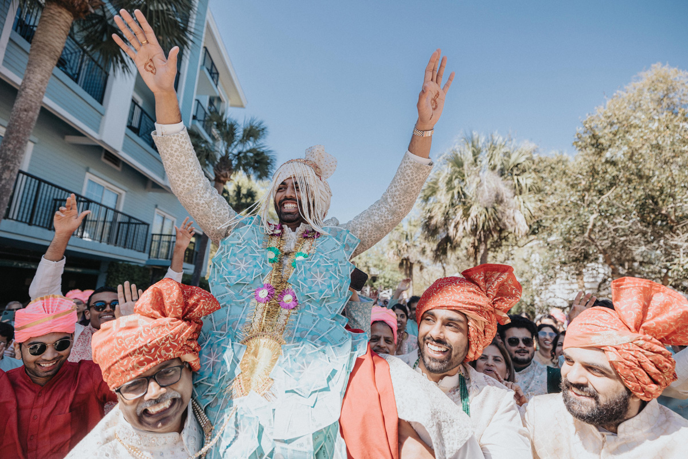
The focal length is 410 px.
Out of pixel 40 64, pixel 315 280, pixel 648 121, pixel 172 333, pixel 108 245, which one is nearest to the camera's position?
pixel 172 333

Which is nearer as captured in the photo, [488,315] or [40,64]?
[488,315]

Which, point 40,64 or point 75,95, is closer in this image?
point 40,64

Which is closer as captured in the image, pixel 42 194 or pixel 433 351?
pixel 433 351

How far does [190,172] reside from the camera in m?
2.36

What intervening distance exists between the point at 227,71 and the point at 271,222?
898 inches

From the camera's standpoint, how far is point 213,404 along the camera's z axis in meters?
1.98

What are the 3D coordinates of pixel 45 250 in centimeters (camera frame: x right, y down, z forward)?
(-819, 57, 1114)

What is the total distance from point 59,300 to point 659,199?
1032cm

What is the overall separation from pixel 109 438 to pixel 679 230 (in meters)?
10.3

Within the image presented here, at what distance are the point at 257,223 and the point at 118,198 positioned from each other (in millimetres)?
14140

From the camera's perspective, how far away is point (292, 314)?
219 cm

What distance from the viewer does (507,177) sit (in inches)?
576

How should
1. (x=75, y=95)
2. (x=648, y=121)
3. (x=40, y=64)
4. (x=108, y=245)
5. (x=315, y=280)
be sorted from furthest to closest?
(x=108, y=245)
(x=75, y=95)
(x=648, y=121)
(x=40, y=64)
(x=315, y=280)

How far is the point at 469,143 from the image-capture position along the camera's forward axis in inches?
597

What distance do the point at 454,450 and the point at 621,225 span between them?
9018mm

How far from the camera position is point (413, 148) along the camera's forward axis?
241 cm

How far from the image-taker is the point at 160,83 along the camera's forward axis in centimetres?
219

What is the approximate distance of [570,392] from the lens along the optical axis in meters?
2.34

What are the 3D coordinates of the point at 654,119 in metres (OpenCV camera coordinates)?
(6.92, -2.45, 9.05)

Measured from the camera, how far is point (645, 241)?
9.07 metres

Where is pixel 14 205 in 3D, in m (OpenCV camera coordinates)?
(-7.66, -0.55, 9.45)

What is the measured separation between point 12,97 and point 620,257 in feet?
47.9
